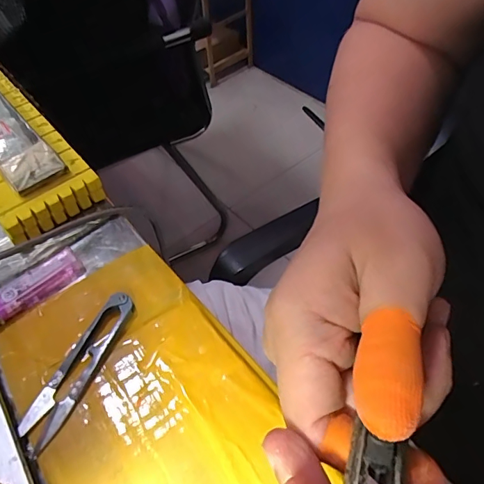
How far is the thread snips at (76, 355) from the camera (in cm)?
26.9
